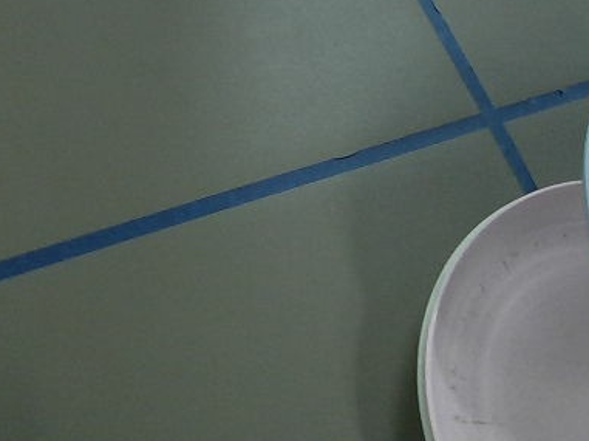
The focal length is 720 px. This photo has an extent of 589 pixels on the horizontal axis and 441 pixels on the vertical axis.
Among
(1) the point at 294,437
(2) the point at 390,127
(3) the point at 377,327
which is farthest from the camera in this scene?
(2) the point at 390,127

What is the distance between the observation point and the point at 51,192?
0.38 meters

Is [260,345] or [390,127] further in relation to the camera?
[390,127]

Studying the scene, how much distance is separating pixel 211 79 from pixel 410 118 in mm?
120

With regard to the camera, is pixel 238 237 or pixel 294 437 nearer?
pixel 294 437

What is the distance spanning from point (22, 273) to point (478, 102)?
0.913 feet

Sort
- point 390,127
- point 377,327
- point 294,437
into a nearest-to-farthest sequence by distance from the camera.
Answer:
point 294,437 < point 377,327 < point 390,127

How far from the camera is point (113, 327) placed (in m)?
0.36

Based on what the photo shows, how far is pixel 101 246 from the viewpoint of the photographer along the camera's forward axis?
14.71 inches

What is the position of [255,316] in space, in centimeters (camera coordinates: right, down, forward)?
(-2.0, 5.0, 37.3)

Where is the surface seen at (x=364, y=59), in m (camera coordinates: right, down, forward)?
(0.042, -0.098, 0.437)

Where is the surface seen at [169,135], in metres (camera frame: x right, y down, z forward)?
(-0.070, -0.048, 0.402)

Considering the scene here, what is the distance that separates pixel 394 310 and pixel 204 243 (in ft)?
0.35

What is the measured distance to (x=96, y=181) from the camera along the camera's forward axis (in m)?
0.39

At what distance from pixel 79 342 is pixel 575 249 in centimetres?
26.7

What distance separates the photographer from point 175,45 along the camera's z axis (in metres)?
0.42

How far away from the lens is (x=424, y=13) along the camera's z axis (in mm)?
455

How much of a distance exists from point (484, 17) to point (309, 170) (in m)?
0.16

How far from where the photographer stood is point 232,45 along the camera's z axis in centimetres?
42.8

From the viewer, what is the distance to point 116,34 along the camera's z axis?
0.42 m

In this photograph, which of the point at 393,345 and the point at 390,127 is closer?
the point at 393,345

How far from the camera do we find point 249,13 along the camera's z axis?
0.44 meters

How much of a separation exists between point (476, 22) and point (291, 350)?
243 mm
